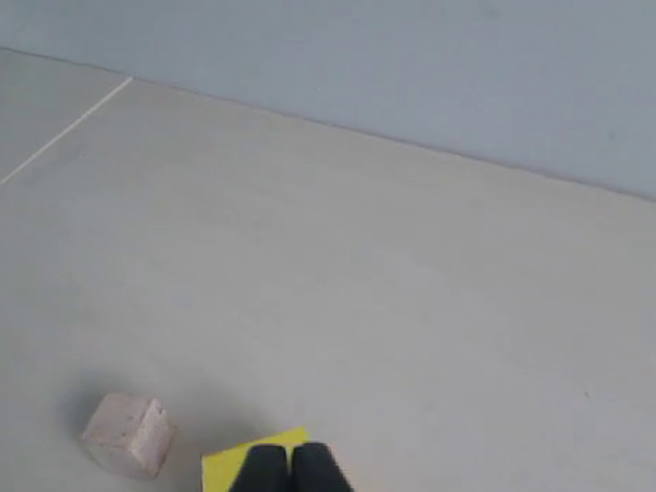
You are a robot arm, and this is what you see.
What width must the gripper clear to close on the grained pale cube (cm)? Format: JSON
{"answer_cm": 5.5}

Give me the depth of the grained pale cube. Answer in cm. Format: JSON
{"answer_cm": 44.1}

